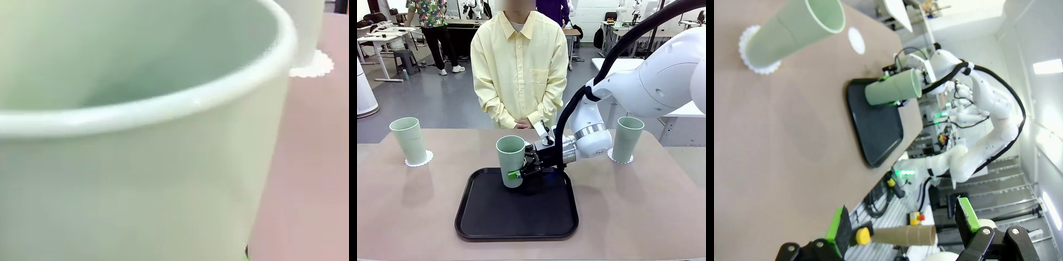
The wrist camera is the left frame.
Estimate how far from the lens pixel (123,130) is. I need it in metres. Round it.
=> 0.06
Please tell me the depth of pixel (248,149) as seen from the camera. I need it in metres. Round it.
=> 0.07
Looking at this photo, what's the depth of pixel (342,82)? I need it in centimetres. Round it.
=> 42
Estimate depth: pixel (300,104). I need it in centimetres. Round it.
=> 38
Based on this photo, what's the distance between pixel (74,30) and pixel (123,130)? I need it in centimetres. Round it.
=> 7
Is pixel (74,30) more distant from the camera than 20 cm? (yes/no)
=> No
